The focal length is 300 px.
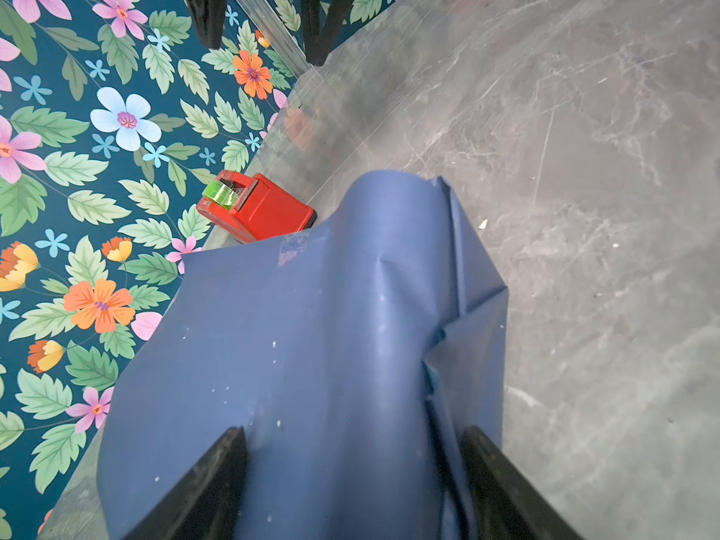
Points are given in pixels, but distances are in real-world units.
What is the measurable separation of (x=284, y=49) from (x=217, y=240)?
0.460 meters

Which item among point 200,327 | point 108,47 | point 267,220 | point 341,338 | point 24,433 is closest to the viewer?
point 341,338

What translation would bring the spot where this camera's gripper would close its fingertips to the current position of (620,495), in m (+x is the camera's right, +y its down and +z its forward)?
(0.084, 0.014, 0.001)

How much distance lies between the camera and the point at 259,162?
554mm

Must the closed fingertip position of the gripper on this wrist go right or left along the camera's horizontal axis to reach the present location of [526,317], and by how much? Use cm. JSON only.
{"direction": "right", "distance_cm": 7.7}

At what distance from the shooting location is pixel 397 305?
84 millimetres

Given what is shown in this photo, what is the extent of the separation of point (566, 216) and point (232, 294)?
0.590ft

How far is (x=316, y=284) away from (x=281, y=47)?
2.398 feet

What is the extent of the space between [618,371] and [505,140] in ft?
0.475

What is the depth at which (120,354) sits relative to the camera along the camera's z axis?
1.490ft

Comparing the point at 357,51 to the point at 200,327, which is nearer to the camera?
the point at 200,327

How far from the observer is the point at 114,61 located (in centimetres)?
47.0

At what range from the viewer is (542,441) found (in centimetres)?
11.3

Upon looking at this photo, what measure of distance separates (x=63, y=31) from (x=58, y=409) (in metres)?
0.500

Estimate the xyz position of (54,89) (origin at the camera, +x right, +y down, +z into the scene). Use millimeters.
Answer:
(-430, -238, 421)

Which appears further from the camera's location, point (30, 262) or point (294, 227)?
point (30, 262)

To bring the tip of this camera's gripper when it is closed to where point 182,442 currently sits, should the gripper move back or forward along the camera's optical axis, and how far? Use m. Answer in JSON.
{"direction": "forward", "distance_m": 0.031}

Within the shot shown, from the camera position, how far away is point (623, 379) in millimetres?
108

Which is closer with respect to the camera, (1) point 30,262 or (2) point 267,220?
(2) point 267,220

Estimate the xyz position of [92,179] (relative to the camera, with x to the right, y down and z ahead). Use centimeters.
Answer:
(-39.8, -12.6, 44.5)

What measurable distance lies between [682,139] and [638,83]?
46 millimetres

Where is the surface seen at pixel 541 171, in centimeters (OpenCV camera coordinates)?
(10.2, -5.2, 17.0)

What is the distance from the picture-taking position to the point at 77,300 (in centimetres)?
42.5

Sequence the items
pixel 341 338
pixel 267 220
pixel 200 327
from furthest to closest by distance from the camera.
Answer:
1. pixel 267 220
2. pixel 200 327
3. pixel 341 338

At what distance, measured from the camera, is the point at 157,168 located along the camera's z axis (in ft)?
1.656

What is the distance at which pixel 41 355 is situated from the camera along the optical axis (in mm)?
397

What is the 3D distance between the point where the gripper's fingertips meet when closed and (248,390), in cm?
4.8
